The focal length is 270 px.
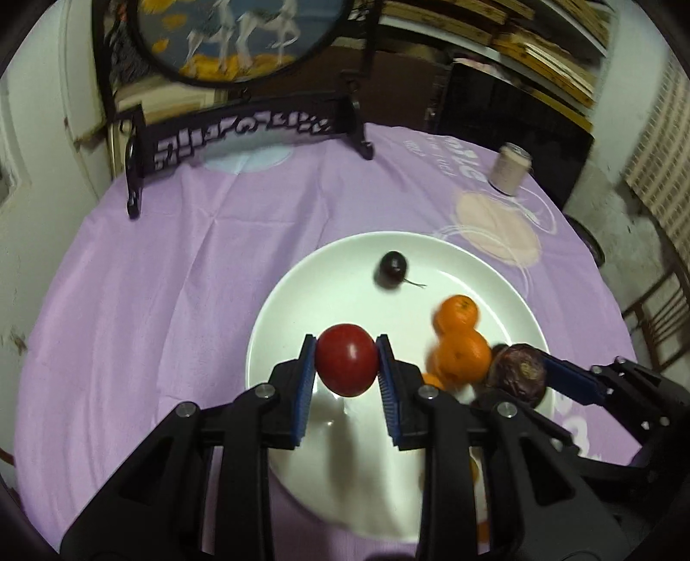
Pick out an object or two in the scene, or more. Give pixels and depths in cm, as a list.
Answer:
- red tomato [346,365]: 10.3 cm
- purple tablecloth [173,281]: 21.9 cm
- white plate [298,311]: 19.9 cm

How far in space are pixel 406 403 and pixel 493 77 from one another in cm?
119.9

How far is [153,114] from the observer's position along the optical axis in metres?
0.751

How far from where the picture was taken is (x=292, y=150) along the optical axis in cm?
39.7

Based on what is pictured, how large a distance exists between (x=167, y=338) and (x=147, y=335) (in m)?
0.026

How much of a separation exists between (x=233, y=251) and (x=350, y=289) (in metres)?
0.126

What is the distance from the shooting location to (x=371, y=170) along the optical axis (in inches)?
15.26

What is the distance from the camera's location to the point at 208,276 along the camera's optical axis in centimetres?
22.7

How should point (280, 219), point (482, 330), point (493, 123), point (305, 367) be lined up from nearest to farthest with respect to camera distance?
point (305, 367) < point (482, 330) < point (280, 219) < point (493, 123)

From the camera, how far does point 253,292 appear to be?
22.7 centimetres

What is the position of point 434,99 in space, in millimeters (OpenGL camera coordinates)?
(373, 730, -890)

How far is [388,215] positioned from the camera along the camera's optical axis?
0.318 meters

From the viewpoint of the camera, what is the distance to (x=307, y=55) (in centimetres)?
28.2

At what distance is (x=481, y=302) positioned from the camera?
0.238 metres

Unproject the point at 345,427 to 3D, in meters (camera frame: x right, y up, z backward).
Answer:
(0.001, -0.107, -0.163)

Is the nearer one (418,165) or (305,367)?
(305,367)

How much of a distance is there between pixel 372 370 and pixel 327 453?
0.094 m

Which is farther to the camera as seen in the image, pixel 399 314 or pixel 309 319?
pixel 399 314
